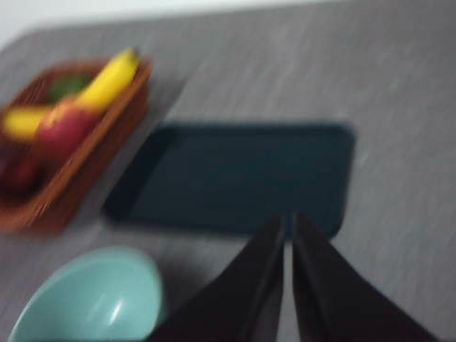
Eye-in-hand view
[request] how much to nudge the hand left or right for the black tray at 242,174
I need it in cm.
[reply] 4.9 left
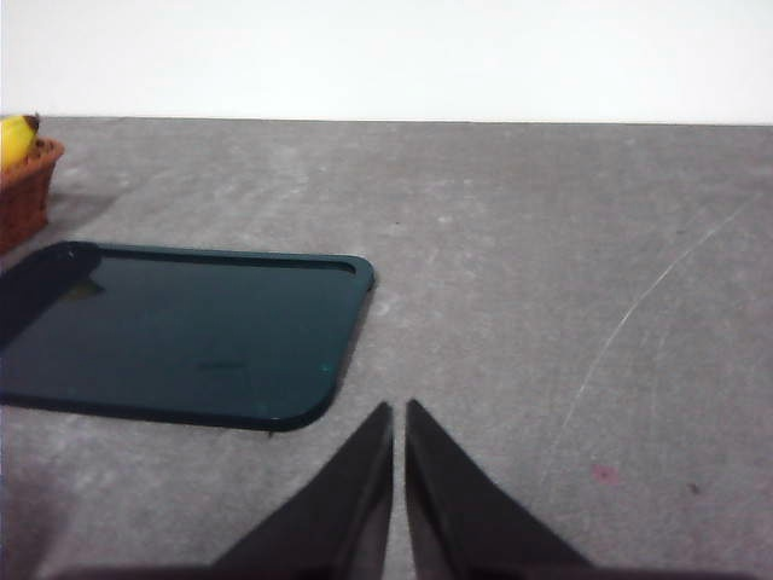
[request] how much to nudge the hand left or right for the dark tray at 182,340
I need it in cm.
[reply] 13.1 left
